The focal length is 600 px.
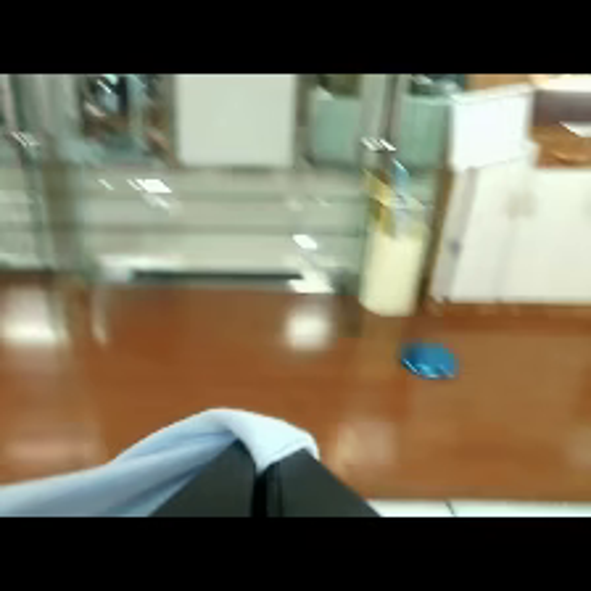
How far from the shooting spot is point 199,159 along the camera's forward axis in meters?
1.663
